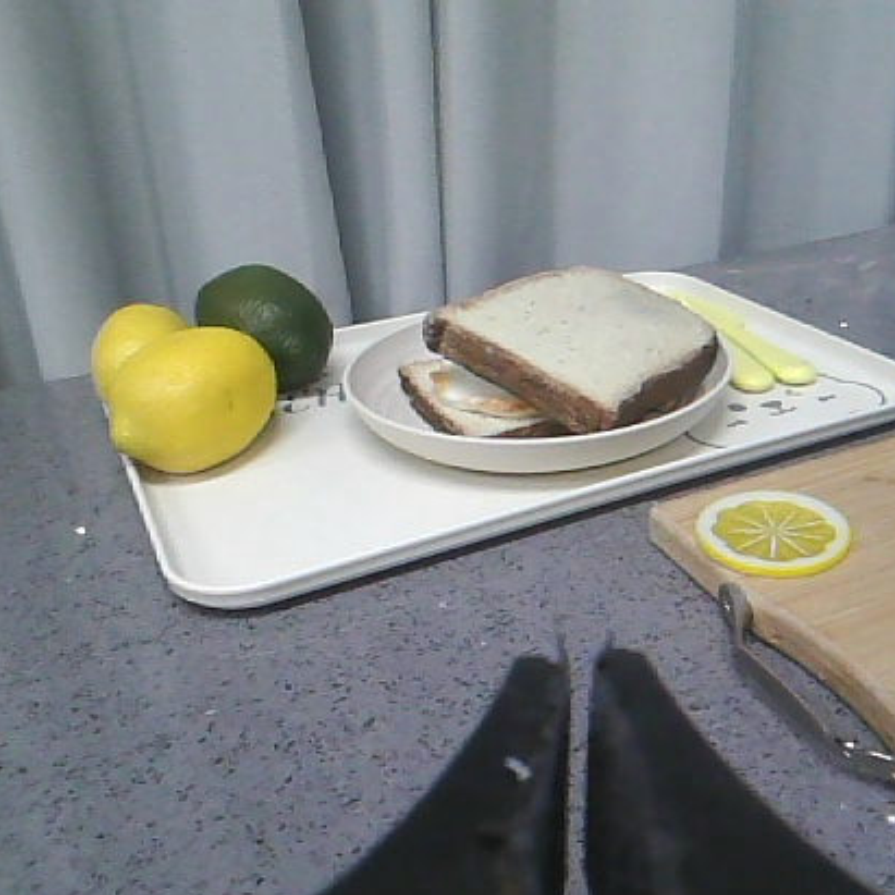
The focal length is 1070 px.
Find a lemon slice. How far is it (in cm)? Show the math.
Location: (756, 532)
Edge pixels: (695, 533), (850, 533)
Apparent span = 850 - 695 = 155 px
Real span ≈ 5.9 cm
Distance from the camera = focal length × real span / apparent span = 1070 × 5.9 / 155 = 40.7 cm
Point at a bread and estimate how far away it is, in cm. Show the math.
Location: (593, 347)
Edge pixels: (492, 290), (684, 402)
Apparent span = √((684 - 492)² + (402 - 290)²) = 222 px
Real span ≈ 11.2 cm
Distance from the camera = focal length × real span / apparent span = 1070 × 11.2 / 222 = 54.0 cm
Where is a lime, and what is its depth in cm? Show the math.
Location: (262, 303)
Edge pixels: (219, 277), (324, 365)
Apparent span = √((324 - 219)² + (365 - 277)²) = 137 px
Real span ≈ 7.2 cm
Distance from the camera = focal length × real span / apparent span = 1070 × 7.2 / 137 = 56.2 cm
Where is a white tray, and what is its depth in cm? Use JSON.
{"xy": [321, 506], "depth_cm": 47.7}
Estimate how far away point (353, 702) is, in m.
0.355
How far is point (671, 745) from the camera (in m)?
0.094
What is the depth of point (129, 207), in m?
0.654
